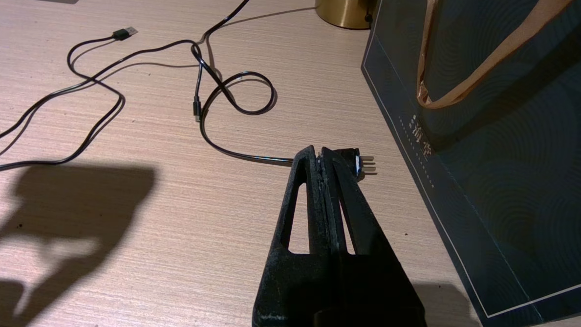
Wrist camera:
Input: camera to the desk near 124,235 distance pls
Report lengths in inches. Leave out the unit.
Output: 10.6
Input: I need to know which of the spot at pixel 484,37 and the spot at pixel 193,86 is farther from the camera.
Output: spot at pixel 193,86
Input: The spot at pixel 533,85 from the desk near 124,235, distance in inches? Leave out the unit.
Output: 12.3
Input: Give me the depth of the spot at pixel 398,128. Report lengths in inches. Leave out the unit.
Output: 13.0
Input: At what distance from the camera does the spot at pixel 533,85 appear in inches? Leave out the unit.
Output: 6.8
